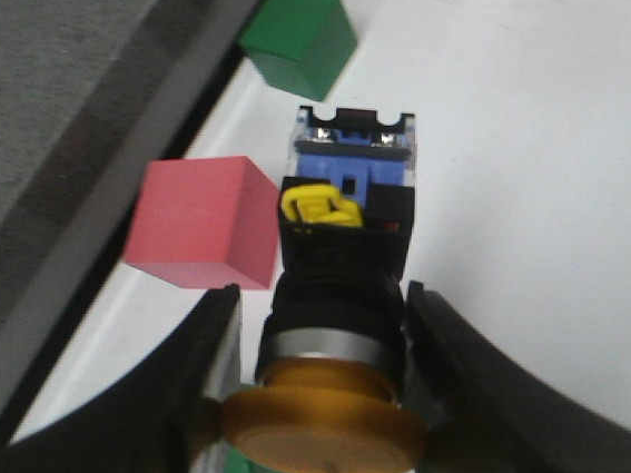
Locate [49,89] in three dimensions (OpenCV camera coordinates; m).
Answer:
(-0.145, -0.080, 0.298)

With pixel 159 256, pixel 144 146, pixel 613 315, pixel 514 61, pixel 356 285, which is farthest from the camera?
pixel 144 146

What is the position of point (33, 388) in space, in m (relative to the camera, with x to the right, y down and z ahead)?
(-0.176, 0.095, 0.353)

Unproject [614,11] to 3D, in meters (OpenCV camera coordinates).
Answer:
(0.167, -0.125, 0.297)

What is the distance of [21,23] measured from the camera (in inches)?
13.06

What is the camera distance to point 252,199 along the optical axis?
0.291 metres

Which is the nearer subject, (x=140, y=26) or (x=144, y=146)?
(x=140, y=26)

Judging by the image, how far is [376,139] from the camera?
127 millimetres

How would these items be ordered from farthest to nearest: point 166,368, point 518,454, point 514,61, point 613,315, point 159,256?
point 514,61, point 159,256, point 613,315, point 166,368, point 518,454

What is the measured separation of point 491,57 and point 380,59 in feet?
0.226

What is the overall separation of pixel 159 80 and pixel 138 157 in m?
0.049

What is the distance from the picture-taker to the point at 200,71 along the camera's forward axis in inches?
13.82

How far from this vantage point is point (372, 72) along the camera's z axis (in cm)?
34.4

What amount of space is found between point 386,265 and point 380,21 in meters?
0.281

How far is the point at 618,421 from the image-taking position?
242 millimetres

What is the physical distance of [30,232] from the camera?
0.293 m

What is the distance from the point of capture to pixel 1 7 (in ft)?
1.139

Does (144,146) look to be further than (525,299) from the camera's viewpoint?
Yes

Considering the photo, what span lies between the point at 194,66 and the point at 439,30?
0.514 feet

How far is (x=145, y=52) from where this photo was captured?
306 mm

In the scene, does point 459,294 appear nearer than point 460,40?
Yes

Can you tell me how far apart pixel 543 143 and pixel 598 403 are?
0.131 metres

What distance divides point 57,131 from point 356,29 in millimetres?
198
